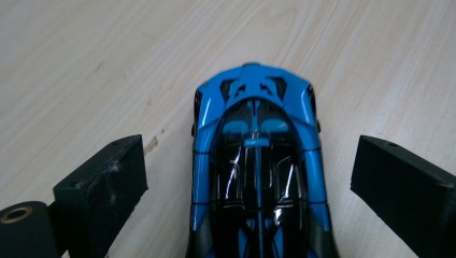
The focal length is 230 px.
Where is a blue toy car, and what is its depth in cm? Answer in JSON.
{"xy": [260, 217], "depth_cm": 9.5}
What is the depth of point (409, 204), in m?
0.070
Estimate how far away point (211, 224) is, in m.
0.100
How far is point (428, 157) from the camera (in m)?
0.129
